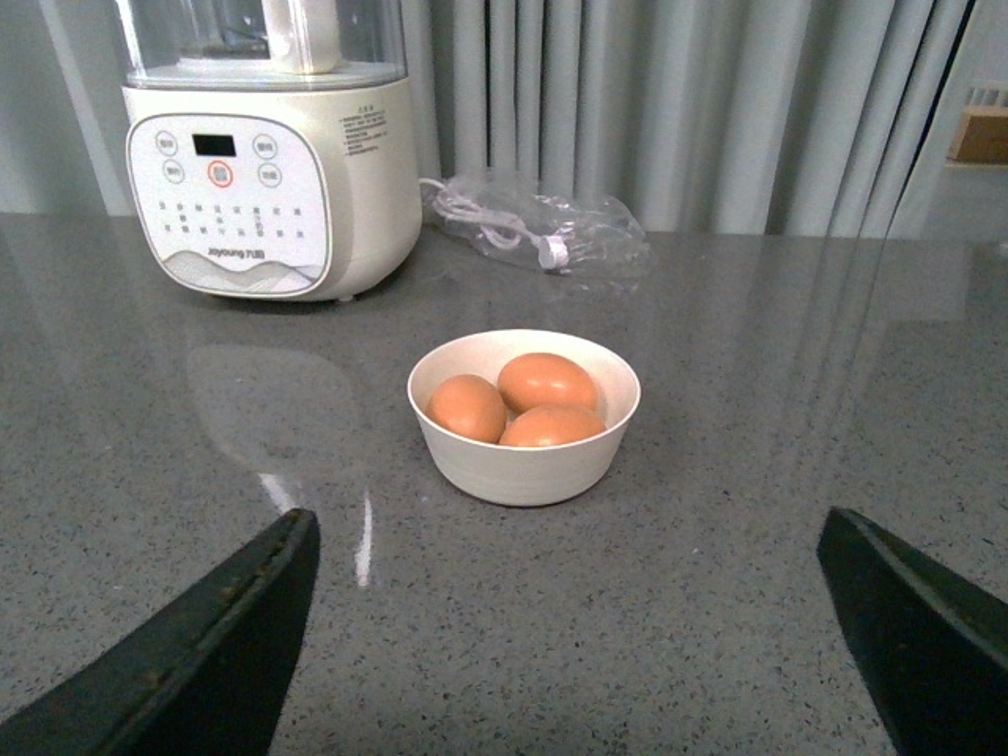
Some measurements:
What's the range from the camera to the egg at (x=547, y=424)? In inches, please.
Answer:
~11.6 in.
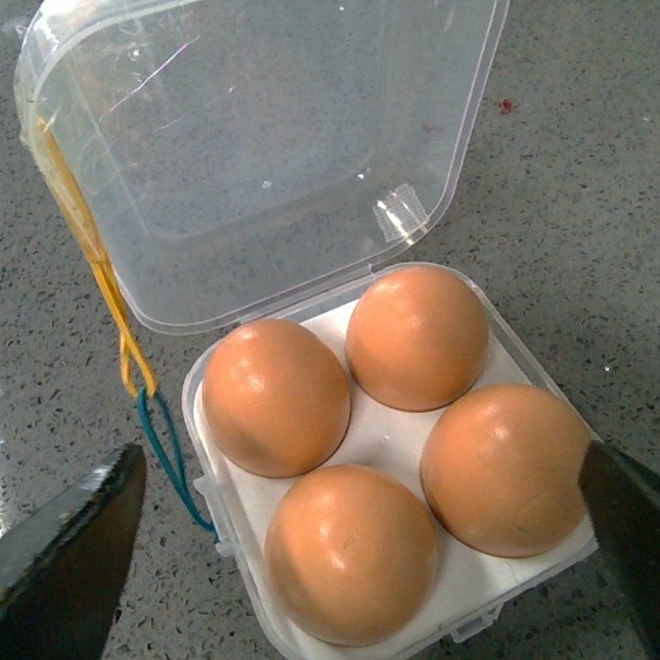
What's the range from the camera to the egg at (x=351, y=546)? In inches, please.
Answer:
~4.7 in.
